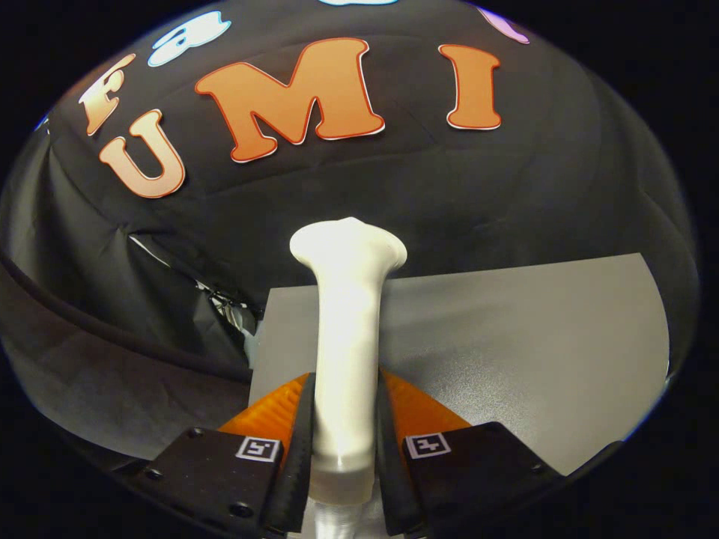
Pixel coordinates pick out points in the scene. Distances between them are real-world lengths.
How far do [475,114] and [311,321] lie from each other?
26.58 inches

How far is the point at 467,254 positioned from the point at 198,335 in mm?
1249

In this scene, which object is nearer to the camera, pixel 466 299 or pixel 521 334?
pixel 521 334

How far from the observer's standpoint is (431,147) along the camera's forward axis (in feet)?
1.810

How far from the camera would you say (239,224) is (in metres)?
0.685

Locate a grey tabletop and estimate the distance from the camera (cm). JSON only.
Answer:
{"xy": [517, 352], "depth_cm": 16.5}

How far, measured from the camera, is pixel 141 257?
0.726 meters

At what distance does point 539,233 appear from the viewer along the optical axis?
0.821 m

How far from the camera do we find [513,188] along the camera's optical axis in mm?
661

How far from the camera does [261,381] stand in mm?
192

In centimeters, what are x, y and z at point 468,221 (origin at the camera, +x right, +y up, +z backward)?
(38.1, 19.2, -78.3)

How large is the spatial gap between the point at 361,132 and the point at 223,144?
0.331 m

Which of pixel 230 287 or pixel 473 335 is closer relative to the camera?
pixel 473 335

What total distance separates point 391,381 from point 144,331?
1.058 meters

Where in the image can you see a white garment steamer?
(347, 329)

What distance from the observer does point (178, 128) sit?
366 mm

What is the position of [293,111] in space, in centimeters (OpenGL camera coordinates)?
(-13.8, 40.5, -42.2)

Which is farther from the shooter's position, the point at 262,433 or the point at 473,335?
the point at 473,335

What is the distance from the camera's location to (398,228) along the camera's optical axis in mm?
786
